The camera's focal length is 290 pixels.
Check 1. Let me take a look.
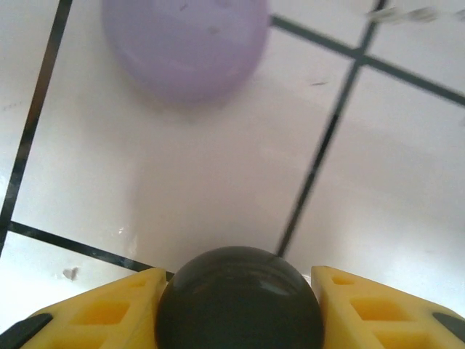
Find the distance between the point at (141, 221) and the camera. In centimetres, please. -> 10.5 cm
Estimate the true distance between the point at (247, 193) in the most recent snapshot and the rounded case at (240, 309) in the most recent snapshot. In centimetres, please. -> 4.2 cm
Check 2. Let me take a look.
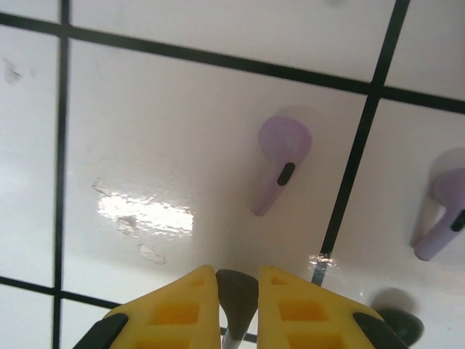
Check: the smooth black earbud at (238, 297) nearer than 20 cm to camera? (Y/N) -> Y
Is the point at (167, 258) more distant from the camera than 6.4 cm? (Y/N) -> Y
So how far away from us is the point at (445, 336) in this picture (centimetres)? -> 10.7 cm
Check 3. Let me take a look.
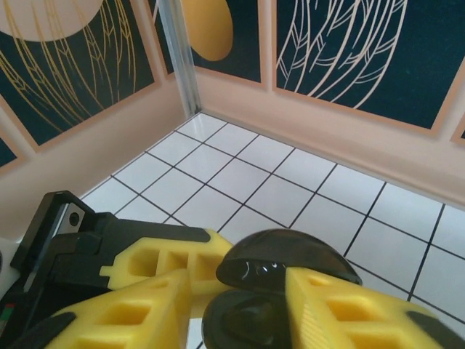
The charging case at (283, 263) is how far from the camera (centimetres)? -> 8.7 cm
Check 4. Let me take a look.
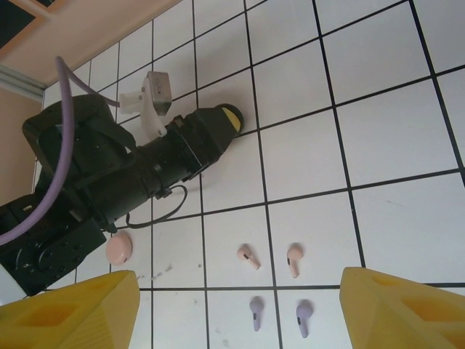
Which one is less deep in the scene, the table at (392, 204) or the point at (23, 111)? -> the table at (392, 204)
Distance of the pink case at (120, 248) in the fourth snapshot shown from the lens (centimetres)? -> 46.1 cm
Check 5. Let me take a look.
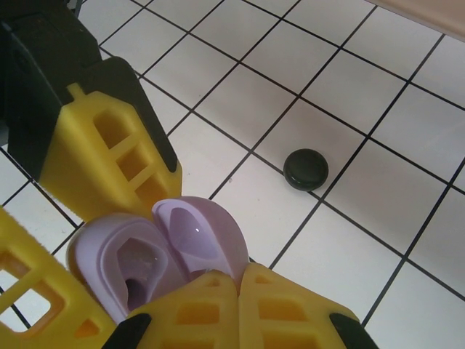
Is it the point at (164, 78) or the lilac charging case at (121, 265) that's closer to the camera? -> the lilac charging case at (121, 265)
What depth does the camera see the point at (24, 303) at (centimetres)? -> 30.7 cm
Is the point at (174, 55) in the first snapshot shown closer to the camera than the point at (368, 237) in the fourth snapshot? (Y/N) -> Y
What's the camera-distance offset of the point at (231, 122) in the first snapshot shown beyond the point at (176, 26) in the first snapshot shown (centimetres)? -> 2.2 cm
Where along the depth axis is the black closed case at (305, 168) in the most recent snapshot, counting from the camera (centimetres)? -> 31.6 cm
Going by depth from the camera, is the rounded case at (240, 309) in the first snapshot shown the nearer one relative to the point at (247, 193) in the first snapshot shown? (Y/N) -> Y
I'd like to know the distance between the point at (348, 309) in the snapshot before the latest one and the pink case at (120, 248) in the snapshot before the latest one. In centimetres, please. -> 43.8 cm
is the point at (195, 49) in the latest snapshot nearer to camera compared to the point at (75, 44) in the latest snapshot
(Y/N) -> N
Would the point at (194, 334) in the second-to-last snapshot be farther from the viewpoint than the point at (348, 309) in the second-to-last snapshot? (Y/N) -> Y
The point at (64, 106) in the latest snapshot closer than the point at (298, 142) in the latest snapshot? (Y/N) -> Y
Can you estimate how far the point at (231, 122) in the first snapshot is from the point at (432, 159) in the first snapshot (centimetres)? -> 7.7 cm
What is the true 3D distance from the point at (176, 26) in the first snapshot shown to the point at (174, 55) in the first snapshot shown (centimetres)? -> 0.8 cm
